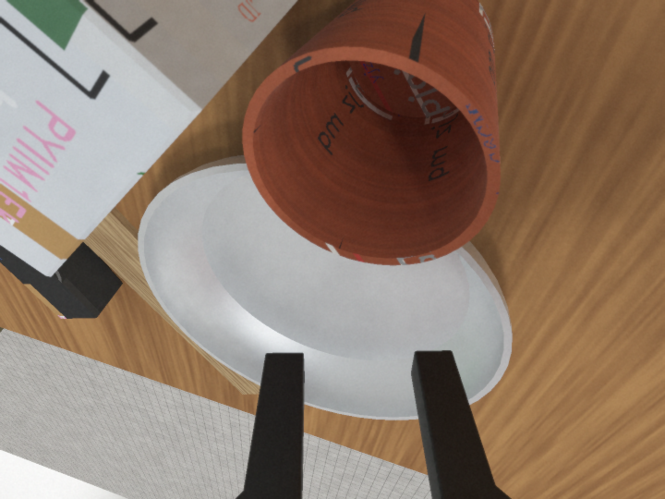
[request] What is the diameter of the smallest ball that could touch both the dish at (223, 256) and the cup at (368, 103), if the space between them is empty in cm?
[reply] 0.8 cm
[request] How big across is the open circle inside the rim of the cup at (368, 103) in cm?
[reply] 4.7 cm
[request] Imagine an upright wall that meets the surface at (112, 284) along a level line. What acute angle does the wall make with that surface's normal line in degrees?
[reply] 90°
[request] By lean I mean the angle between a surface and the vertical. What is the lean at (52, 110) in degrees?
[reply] 90°
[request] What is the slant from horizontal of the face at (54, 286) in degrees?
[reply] 1°
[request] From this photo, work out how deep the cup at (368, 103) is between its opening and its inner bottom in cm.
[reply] 5.1 cm
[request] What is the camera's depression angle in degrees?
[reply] 41°
